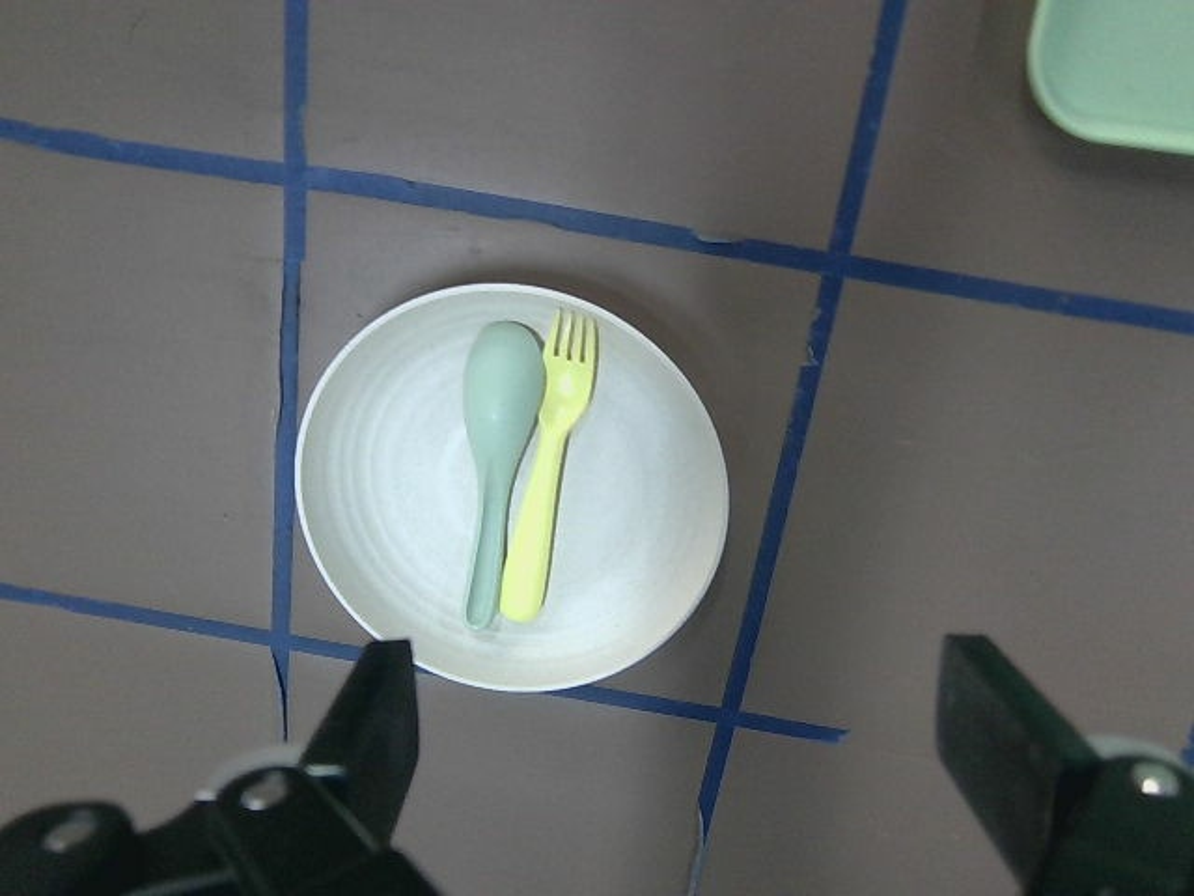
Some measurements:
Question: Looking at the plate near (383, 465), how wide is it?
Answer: 19.7 centimeters

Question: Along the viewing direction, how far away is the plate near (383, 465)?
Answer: 42.0 centimeters

